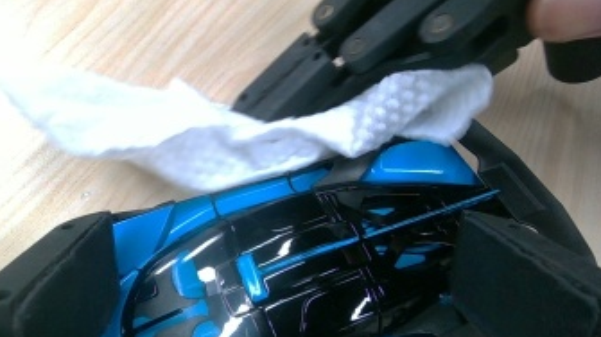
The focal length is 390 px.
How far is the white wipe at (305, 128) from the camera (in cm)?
11.6
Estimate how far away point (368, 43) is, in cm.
10.7
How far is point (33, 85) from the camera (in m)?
0.11
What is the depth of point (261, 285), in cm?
8.9
